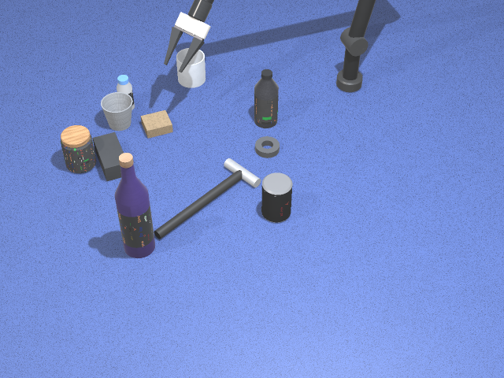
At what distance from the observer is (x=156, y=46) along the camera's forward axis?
2470 millimetres

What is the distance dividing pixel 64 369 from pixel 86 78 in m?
0.99

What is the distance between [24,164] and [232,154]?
0.56 metres

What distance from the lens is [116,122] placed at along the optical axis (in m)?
2.17

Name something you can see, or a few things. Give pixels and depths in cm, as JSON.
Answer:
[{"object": "bottle", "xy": [266, 101], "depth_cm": 213.6}, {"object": "jar", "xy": [78, 149], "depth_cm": 201.7}]

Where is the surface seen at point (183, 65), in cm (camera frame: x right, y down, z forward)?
(-18.0, -32.1, 205.2)

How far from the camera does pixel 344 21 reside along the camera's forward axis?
2.56 metres

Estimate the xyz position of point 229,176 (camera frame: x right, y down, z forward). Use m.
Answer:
(-0.058, -0.032, 2.044)

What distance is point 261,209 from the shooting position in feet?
6.56

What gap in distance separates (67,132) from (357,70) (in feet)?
2.79

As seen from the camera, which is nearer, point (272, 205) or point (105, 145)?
point (272, 205)

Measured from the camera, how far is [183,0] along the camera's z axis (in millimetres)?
2646

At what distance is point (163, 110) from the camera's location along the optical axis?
7.262 ft

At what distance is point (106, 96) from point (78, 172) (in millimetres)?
244

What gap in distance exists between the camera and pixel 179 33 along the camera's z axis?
204.9 cm

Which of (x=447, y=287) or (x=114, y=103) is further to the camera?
(x=114, y=103)

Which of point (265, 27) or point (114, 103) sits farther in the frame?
point (265, 27)

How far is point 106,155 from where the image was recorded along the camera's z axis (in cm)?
206.1
